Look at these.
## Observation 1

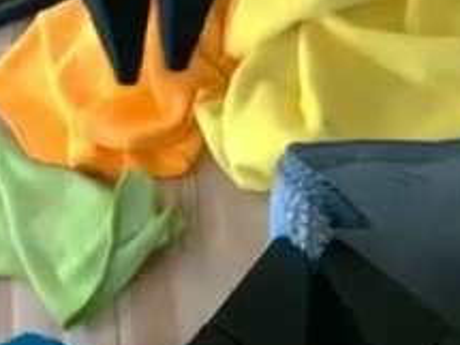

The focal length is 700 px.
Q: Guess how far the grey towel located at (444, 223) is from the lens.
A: 12.6 cm
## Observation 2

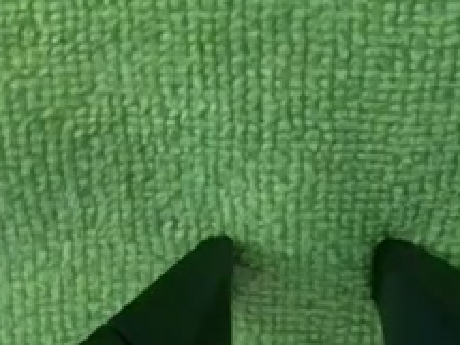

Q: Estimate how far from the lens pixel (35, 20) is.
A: 9.1 cm
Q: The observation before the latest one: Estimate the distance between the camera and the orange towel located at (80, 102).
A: 53.2 cm
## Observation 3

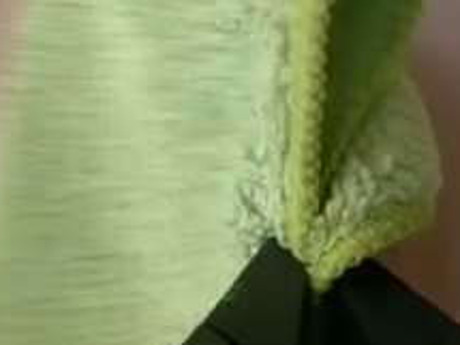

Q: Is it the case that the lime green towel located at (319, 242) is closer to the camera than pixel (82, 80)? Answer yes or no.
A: yes
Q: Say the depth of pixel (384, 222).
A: 9.6 cm
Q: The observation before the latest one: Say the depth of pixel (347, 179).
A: 9.8 cm
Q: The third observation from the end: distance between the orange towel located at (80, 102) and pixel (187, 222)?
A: 12.8 cm
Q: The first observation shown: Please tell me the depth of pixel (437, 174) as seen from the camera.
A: 12.4 cm
